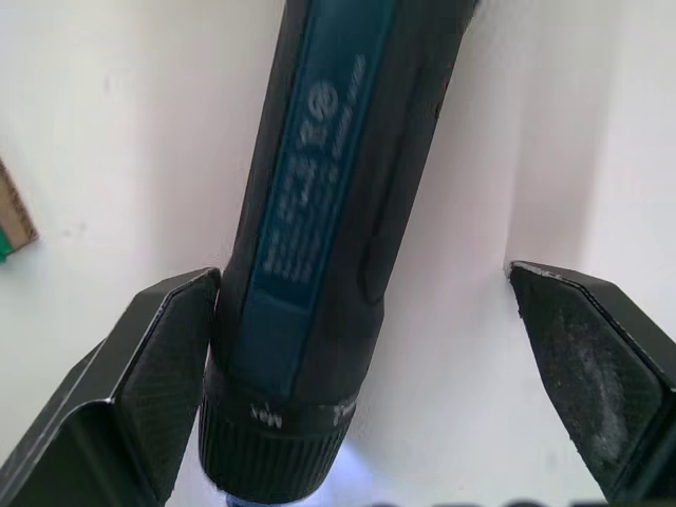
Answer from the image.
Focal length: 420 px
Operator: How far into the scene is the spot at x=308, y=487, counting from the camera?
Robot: around 96 millimeters
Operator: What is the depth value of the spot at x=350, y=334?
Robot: around 82 millimeters
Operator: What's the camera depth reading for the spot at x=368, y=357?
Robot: around 90 millimeters
